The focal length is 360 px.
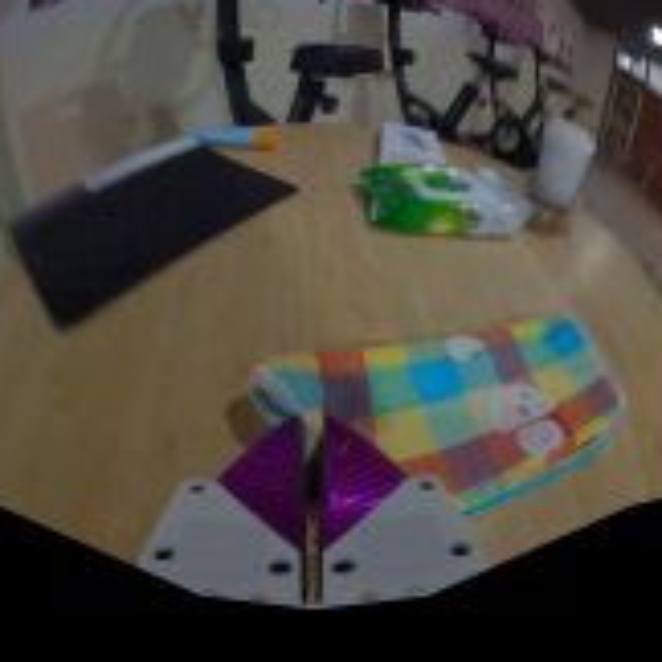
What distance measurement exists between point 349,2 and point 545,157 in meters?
2.04

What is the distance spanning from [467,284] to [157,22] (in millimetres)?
1789

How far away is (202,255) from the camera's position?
0.32m

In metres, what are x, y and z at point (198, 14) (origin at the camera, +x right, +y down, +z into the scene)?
(-0.636, -1.503, 1.110)

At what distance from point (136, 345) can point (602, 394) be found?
377mm

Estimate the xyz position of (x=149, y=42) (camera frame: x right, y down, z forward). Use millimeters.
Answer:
(-851, -1317, 1085)

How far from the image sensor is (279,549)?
0.08 meters

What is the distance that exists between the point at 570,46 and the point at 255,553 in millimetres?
6829

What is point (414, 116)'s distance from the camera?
177.3 centimetres

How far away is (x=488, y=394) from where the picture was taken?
23.8 centimetres

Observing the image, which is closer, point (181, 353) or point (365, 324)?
point (181, 353)

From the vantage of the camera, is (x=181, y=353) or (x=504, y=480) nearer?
(x=504, y=480)

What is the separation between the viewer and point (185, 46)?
47.93 inches

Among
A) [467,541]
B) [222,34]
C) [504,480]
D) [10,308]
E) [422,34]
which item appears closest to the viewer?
[467,541]

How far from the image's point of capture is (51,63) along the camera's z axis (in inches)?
32.39

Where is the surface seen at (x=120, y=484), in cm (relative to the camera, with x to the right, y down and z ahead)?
(-12.5, 9.9, 17.5)

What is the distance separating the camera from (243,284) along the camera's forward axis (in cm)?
30.2

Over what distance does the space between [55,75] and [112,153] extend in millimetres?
710

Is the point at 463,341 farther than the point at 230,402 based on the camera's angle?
Yes

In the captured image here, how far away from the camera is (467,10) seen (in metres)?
1.95

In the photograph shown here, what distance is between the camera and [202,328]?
0.26 metres

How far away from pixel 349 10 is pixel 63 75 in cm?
170.4

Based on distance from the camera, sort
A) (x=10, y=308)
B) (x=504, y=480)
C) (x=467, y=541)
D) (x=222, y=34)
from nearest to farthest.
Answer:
(x=467, y=541) < (x=504, y=480) < (x=10, y=308) < (x=222, y=34)
